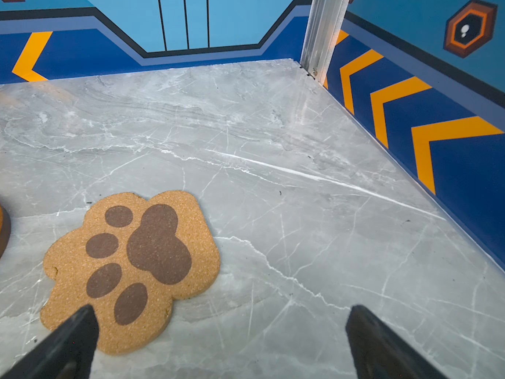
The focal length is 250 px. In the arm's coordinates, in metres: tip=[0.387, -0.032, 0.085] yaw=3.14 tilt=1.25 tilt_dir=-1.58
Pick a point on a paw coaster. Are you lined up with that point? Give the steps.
Paw coaster: pixel (133, 265)
Going straight down, the gripper lands at: (225, 363)
Error right in the picture ≈ -0.068 m
Error up in the picture ≈ 0.054 m
Picture right, in the arm's axes = (cos(yaw), sin(yaw)) = (cos(3.14), sin(3.14)) = (-1.000, 0.002)
Picture up, in the arm's axes = (-sin(yaw), cos(yaw)) = (-0.002, -1.000)
Move = error right × picture right + error up × picture up = -0.068 × (-1.000, 0.002) + 0.054 × (-0.002, -1.000) = (0.068, -0.054) m
New position = tip + move = (0.387, -0.032) + (0.068, -0.054) = (0.455, -0.086) m
Length of the move = √(0.068² + (-0.054)²) = 0.087 m
Lined up (within 0.02 m)? 0.087 ≥ 0.02, so no
